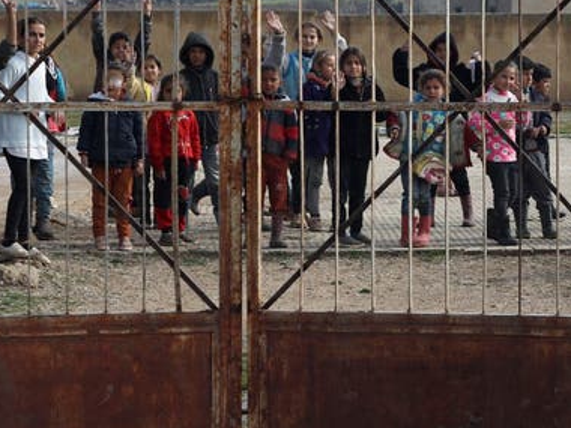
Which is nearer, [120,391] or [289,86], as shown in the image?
[120,391]

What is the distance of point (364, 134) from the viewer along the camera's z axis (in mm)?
8253

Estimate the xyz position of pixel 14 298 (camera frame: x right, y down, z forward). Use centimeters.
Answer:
(-149, 46, 1043)

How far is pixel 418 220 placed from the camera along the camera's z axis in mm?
12306

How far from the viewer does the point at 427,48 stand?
6152 millimetres

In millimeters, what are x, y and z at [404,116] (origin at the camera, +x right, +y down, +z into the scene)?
(425, -348, 6586)

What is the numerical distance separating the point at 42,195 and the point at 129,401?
177 inches

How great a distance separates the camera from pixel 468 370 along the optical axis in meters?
6.42

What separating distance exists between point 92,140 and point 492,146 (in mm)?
3266

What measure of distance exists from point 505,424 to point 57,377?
1.58 meters

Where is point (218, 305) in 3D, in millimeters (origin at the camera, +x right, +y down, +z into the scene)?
(-233, 322, 6595)

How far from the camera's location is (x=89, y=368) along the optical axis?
6607 mm

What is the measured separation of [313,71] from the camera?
37.3 ft

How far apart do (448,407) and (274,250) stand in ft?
15.2

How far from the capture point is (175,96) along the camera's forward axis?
678 centimetres

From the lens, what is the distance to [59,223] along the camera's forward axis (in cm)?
1432

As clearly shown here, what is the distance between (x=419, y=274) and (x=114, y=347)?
5.28 metres

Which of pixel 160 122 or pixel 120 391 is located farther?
pixel 160 122

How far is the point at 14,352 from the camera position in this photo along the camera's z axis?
261 inches

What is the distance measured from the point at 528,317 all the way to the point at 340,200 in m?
0.82
